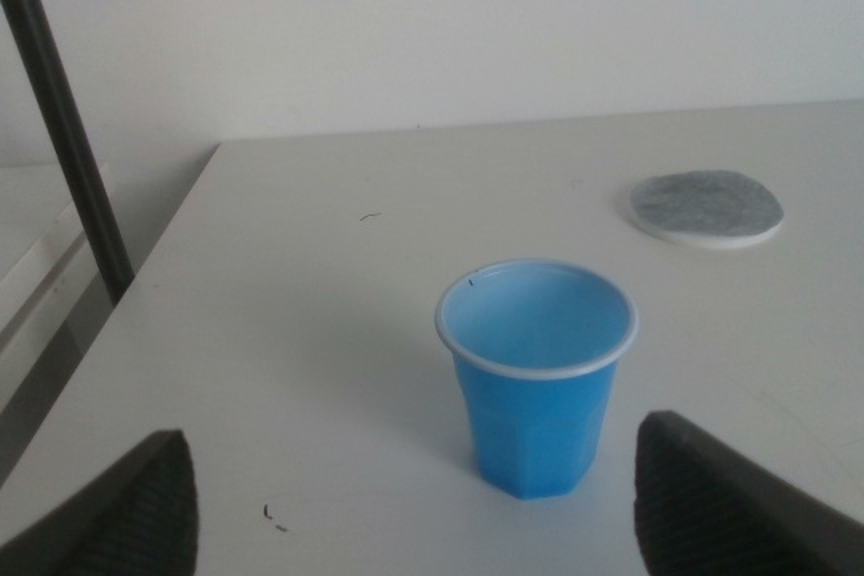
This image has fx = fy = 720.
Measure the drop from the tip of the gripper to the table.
5.5 inches
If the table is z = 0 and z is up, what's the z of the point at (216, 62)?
2.8 inches
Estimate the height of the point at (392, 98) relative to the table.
1.2 inches
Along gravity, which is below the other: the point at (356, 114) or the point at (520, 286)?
the point at (356, 114)
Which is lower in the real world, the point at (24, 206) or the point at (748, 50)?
the point at (24, 206)
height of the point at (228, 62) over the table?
2.8 inches
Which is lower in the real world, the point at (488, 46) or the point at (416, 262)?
the point at (416, 262)
